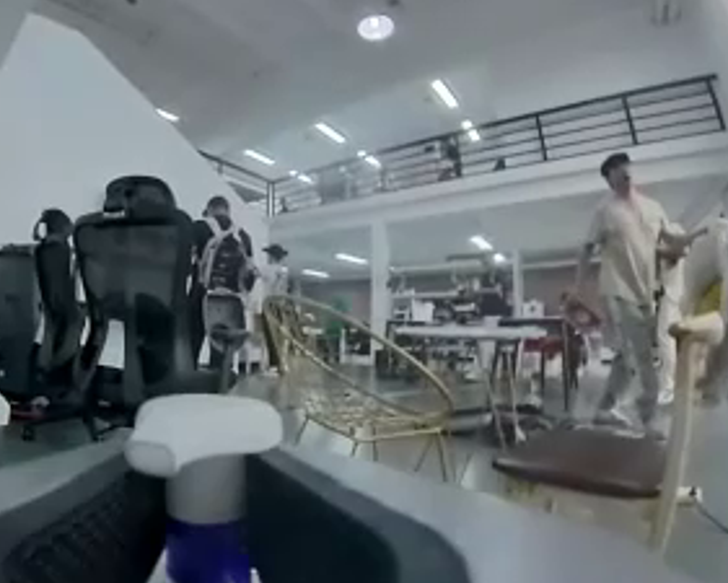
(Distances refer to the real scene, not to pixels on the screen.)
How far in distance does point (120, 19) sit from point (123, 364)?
270.40 inches

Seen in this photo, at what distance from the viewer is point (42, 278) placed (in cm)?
142.8

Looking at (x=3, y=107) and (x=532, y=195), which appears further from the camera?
(x=532, y=195)

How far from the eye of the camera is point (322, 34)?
5.943m

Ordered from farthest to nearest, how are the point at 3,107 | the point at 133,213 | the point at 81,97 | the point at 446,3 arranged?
the point at 446,3 → the point at 81,97 → the point at 3,107 → the point at 133,213

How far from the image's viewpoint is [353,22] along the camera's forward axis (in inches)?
225.36

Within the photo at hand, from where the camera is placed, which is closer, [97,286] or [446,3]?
[97,286]

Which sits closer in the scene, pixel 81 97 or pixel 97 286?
pixel 97 286

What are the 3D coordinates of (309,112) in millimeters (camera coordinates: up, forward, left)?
(3560, 7317, 925)

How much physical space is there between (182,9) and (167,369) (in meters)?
6.497

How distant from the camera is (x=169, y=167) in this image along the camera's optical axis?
12.900 ft

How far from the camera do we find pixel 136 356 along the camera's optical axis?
1.063 metres

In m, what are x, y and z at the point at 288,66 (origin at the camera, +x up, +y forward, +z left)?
(4.329, 6.712, 1.204)

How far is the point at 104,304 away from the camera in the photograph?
1.080 metres

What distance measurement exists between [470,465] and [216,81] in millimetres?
7844

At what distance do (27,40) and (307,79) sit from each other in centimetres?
541.6

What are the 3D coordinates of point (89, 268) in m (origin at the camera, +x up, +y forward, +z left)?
(0.063, 1.083, 0.910)

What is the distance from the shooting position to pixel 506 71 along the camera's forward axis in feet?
20.379

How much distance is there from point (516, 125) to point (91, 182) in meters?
5.985

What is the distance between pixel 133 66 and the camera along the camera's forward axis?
5871 millimetres

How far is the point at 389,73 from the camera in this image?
22.062 feet

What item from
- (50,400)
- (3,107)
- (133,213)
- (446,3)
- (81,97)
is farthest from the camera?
(446,3)

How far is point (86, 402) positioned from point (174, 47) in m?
7.174
